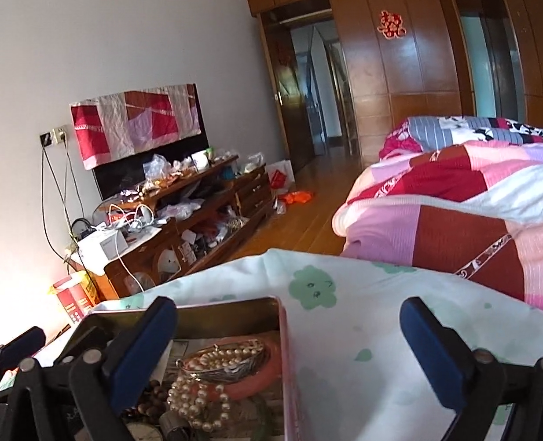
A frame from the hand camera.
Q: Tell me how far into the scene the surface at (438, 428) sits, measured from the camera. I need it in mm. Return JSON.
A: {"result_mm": 101}
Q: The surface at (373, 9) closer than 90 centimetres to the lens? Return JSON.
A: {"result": false}
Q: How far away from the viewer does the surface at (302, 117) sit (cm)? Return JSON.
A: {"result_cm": 359.9}
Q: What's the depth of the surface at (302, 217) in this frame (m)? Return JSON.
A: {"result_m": 2.043}
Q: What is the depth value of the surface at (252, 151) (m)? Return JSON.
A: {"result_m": 2.621}
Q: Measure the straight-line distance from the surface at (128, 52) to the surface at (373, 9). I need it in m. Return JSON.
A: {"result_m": 2.423}
